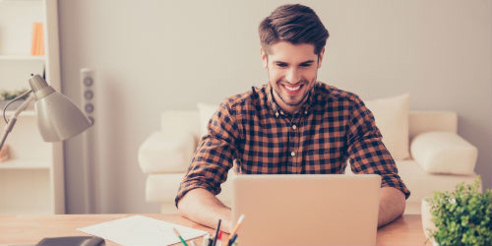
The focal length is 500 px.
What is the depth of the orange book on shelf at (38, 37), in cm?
323.6
